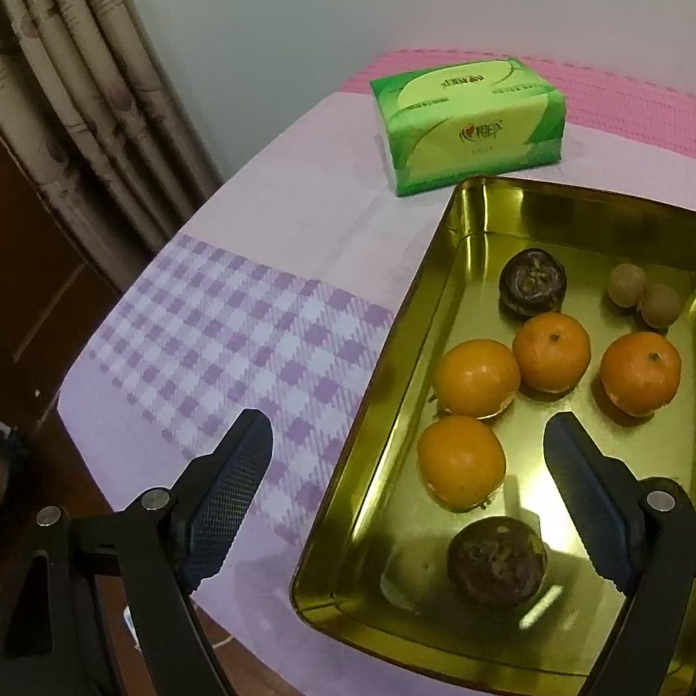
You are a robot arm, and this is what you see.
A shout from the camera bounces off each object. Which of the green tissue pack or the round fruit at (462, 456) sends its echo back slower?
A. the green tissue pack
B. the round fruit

A.

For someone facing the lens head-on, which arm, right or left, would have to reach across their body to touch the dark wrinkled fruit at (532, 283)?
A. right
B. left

A.

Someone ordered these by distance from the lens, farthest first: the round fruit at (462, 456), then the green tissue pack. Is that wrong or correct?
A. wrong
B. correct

A.

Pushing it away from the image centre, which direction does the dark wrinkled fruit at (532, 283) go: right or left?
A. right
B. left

A.

